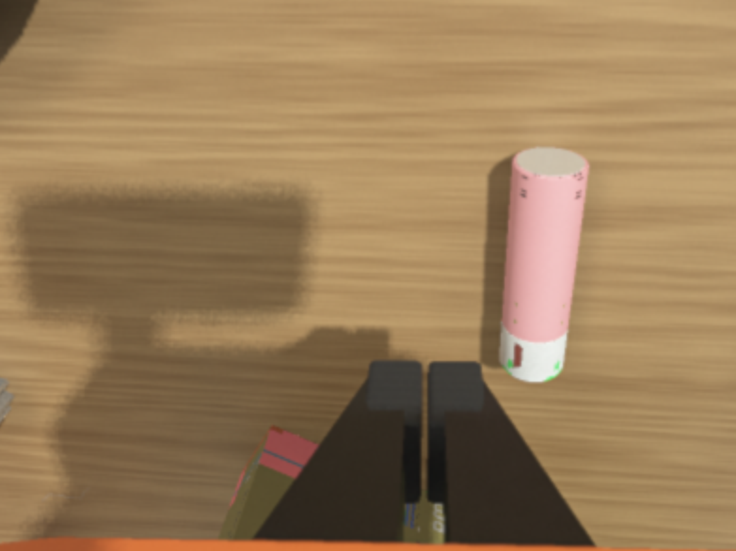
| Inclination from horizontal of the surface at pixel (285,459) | 90° |
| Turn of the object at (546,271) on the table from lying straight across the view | 87° |
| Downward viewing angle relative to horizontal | 54° |
